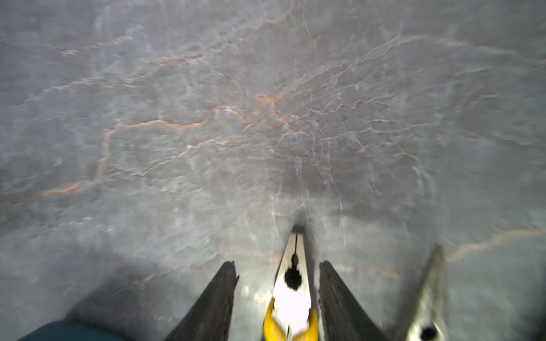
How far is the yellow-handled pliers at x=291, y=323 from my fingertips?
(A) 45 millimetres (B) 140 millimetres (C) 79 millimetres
(A)

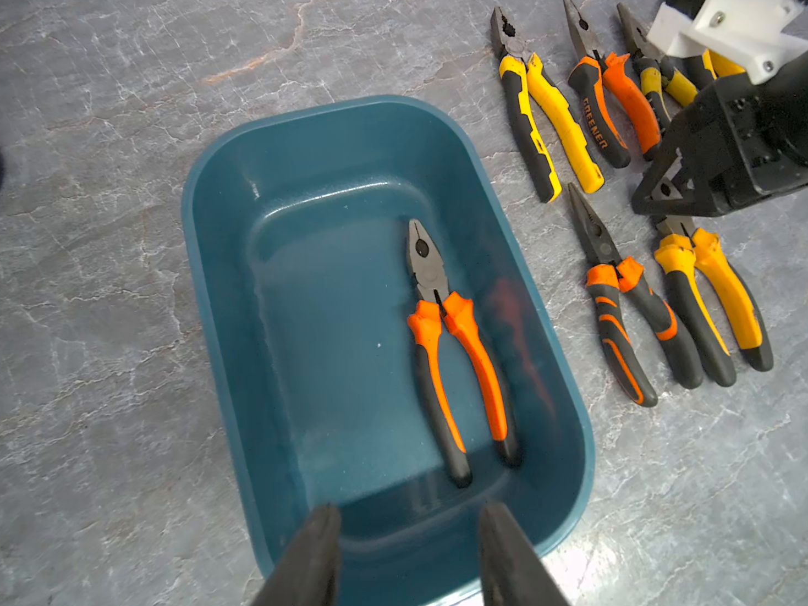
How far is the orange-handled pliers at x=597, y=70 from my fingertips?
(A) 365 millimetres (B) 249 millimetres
(A)

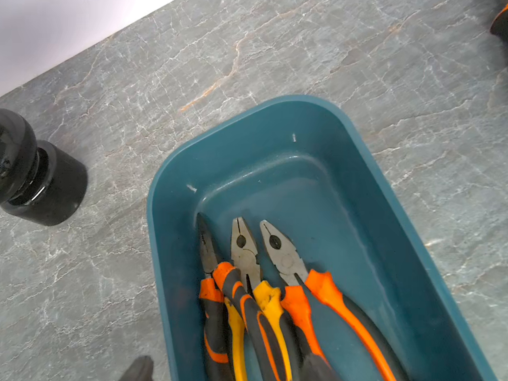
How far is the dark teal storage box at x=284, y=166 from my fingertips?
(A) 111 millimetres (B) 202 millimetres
(B)

